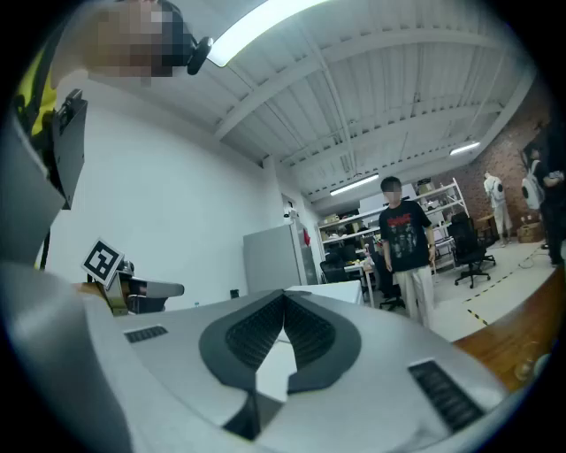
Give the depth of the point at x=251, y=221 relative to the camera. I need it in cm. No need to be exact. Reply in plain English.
The camera sees the point at x=251, y=221 at a depth of 161 centimetres.
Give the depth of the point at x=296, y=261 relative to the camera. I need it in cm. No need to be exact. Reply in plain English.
The camera sees the point at x=296, y=261 at a depth of 104 centimetres.
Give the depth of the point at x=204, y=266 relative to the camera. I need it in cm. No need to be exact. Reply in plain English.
The camera sees the point at x=204, y=266 at a depth of 97 centimetres.
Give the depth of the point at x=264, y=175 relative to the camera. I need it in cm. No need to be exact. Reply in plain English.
The camera sees the point at x=264, y=175 at a depth of 213 centimetres.
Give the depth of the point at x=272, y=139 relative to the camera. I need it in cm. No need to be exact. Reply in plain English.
The camera sees the point at x=272, y=139 at a depth of 185 centimetres.
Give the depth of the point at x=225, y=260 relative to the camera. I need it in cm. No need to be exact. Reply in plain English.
The camera sees the point at x=225, y=260 at a depth of 115 centimetres.
